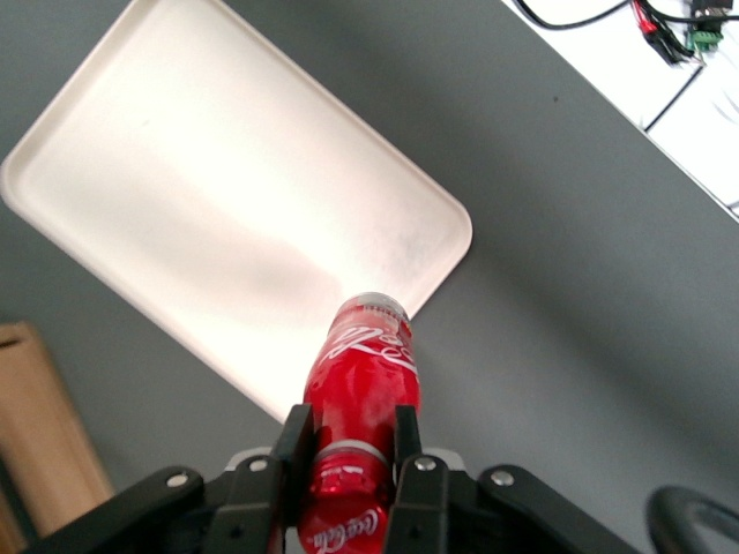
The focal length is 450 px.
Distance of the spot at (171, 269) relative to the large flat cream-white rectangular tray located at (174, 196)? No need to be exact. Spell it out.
seven centimetres
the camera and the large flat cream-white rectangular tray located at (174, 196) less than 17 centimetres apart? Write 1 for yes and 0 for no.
0
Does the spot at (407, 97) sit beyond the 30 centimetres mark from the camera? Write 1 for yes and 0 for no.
1
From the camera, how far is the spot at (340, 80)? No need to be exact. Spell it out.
forty-two centimetres
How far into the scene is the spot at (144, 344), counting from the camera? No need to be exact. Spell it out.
forty-three centimetres
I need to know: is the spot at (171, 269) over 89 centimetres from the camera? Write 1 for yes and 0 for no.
0
